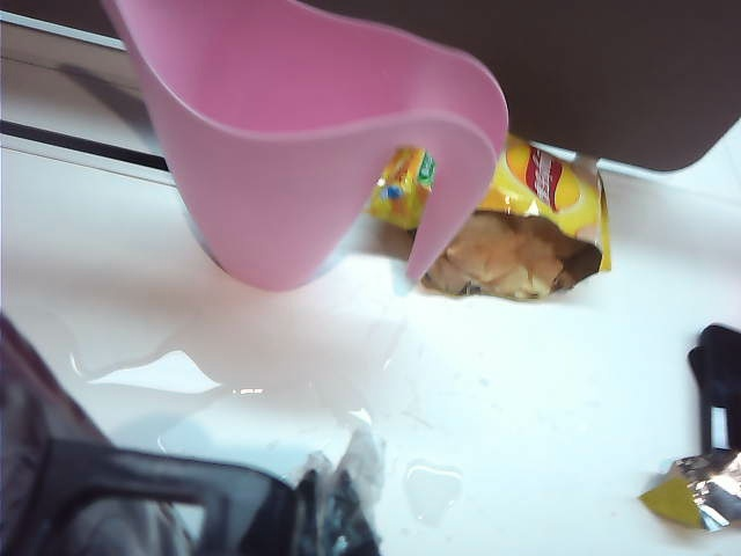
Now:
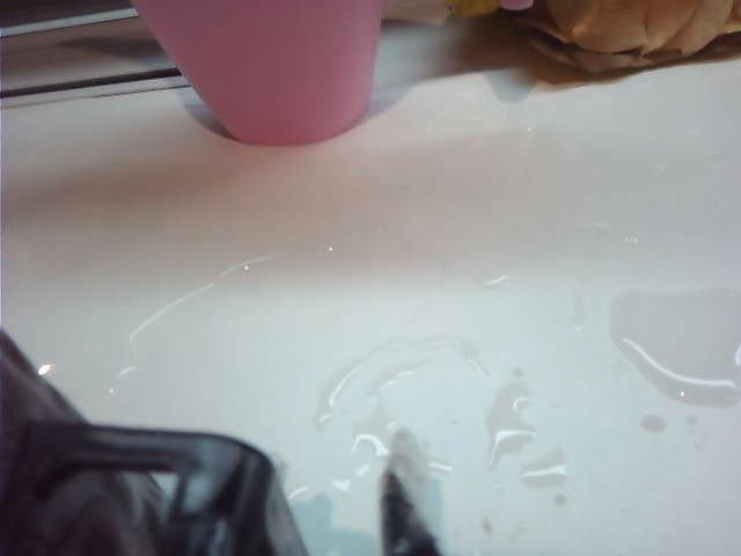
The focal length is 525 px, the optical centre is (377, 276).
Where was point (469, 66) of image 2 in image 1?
[383, 247]
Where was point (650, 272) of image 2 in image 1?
[430, 449]
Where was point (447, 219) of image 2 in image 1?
[345, 385]
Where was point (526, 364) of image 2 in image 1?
[363, 492]
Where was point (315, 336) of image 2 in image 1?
[264, 454]
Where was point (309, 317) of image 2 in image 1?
[262, 440]
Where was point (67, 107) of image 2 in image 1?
[79, 174]
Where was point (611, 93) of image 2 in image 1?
[454, 307]
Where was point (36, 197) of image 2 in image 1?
[70, 283]
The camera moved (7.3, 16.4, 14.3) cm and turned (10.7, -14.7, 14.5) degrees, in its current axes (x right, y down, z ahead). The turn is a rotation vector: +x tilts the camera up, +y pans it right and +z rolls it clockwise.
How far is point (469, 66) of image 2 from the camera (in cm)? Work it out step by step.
Match in image 1: (383, 247)
Lens distortion: small
Corrected for the turn = (383, 247) rotated by (-10.7, 14.7, -14.5) degrees = (525, 327)
Disparity in y = 327 − 66 = 261 px
Pixels from centre = 327 − 276 = 51 px
Depth = (focal length × move down − pixels from centre × move ahead) ÷ disparity = (525 × 16.4 − 51 × 14.3) ÷ 261 = (8610 − 729.3) ÷ 261 = 7880.7 ÷ 261 = 30.2 cm
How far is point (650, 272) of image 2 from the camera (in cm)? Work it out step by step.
Match in image 1: (430, 449)
Lens distortion: small
Corrected for the turn = (430, 449) rotated by (-10.7, 14.7, -14.5) degrees = (647, 543)
Disparity in y = 543 − 272 = 271 px
Pixels from centre = 543 − 276 = 267 px
Depth = (focal length × move down − pixels from centre × move ahead) ÷ disparity = (525 × 16.4 − 267 × 14.3) ÷ 271 = (8610 − 3818.1) ÷ 271 = 4791.9 ÷ 271 = 17.7 cm
